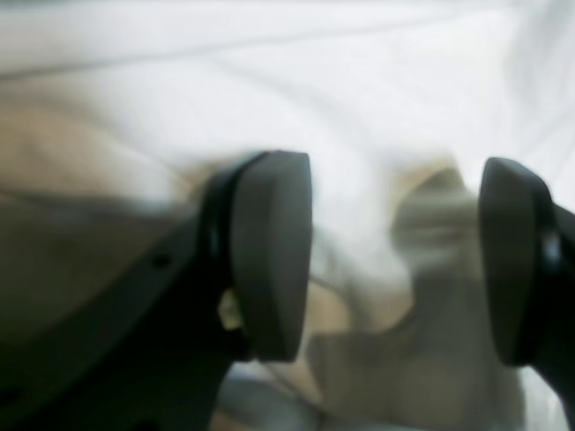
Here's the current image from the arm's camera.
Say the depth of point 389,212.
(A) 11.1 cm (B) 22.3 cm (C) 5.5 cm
A
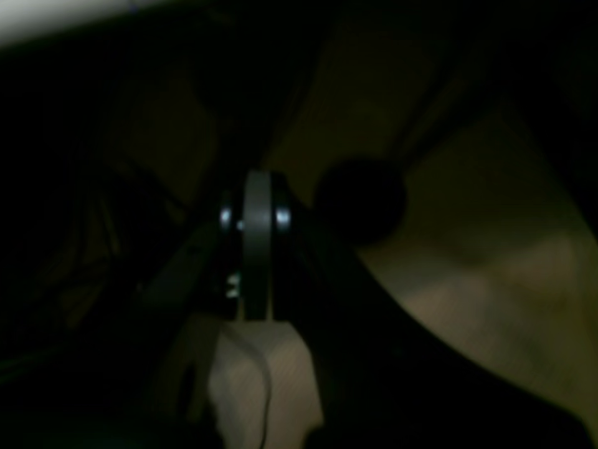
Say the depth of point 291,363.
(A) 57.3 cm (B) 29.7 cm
A
